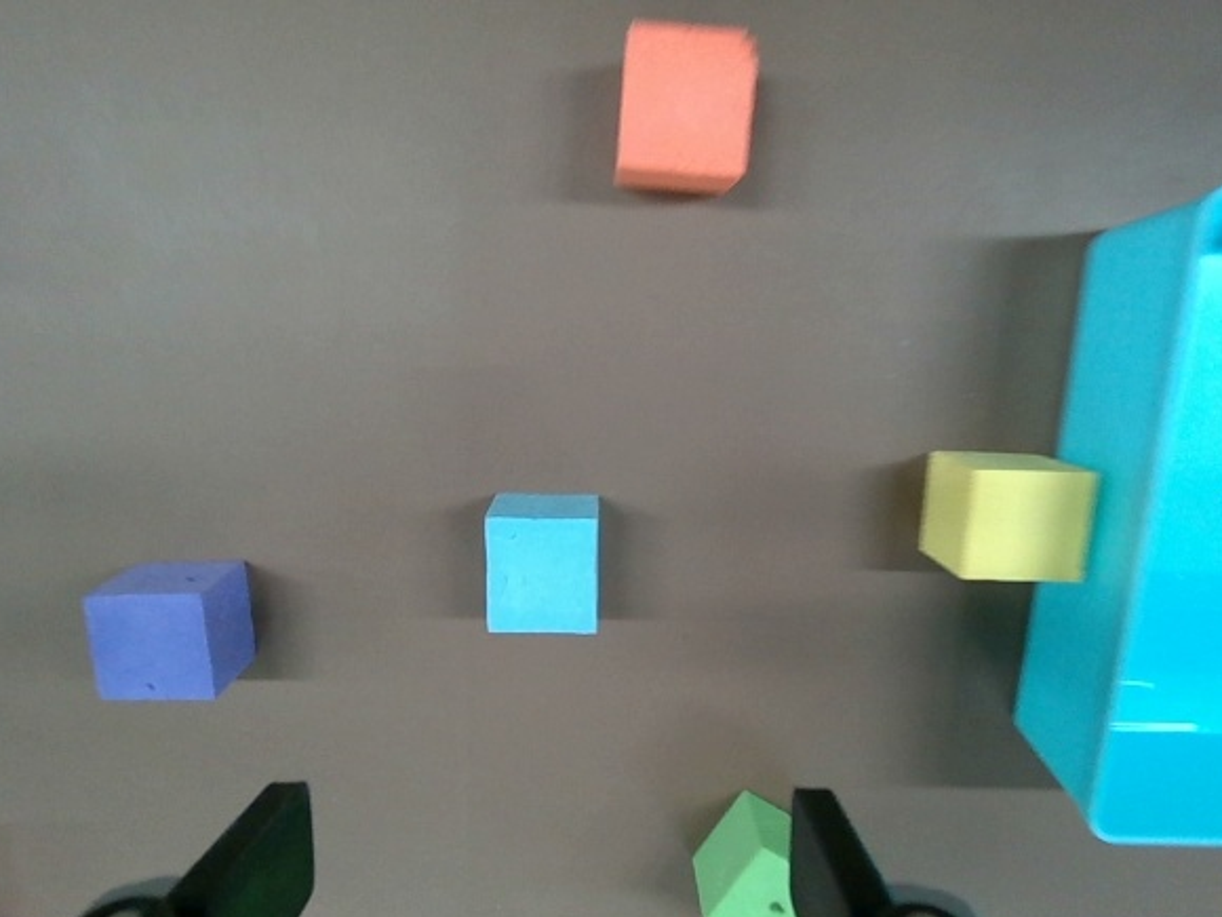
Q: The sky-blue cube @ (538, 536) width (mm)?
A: 57 millimeters.
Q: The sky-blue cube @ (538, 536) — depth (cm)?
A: 42.0 centimeters.
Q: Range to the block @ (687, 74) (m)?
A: 0.369 meters.
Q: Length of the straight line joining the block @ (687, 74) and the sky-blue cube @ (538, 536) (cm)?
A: 23.0 centimeters.
